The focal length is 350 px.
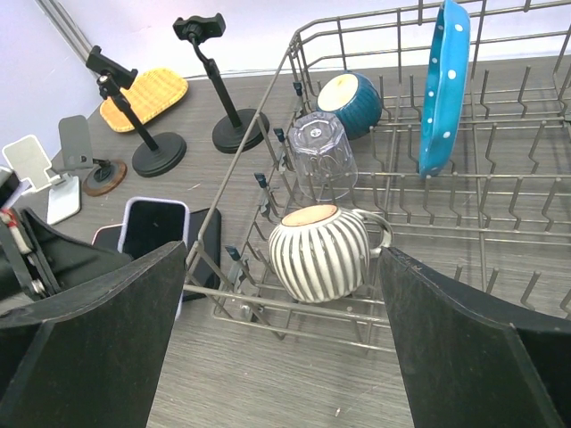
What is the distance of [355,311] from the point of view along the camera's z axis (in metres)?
0.405

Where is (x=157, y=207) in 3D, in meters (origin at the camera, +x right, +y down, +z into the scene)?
(-0.164, -0.008, 0.442)

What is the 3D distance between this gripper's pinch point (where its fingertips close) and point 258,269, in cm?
33.3

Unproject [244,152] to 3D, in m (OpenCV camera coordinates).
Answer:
(-0.075, -0.109, 0.628)

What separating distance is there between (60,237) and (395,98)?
54.2 cm

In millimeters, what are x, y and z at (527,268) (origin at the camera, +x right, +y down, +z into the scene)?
(268, 61, 384)

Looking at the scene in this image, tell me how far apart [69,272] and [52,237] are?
0.134 feet

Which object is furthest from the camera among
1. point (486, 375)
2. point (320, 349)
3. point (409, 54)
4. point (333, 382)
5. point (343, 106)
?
point (409, 54)

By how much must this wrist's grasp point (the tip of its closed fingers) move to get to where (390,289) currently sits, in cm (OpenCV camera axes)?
(4.2, 1.1, -1.6)

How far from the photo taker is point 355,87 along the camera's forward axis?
453mm

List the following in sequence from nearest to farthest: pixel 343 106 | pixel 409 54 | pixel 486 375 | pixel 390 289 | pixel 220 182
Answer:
pixel 486 375 → pixel 390 289 → pixel 343 106 → pixel 220 182 → pixel 409 54

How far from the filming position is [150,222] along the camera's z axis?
0.440 m

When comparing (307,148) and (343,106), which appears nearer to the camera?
(307,148)

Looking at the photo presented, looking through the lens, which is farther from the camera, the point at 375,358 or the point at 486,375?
the point at 375,358

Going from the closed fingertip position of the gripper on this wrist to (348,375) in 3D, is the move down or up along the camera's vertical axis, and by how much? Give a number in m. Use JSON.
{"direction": "down", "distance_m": 0.154}

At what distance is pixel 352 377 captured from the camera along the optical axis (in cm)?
36.6

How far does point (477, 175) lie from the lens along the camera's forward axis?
42.7 cm

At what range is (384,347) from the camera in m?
0.375

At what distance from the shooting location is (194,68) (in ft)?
2.846

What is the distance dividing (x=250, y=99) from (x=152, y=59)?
0.347 meters

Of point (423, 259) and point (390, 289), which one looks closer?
point (390, 289)

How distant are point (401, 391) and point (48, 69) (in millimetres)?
992

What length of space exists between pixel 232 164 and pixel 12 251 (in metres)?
0.226

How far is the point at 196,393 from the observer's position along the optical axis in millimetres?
397

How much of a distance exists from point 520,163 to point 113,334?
52.7cm

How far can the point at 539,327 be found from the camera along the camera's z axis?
6.2 cm

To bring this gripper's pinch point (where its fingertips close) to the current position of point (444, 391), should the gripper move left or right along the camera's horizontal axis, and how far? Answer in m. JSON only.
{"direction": "right", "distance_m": 0.043}
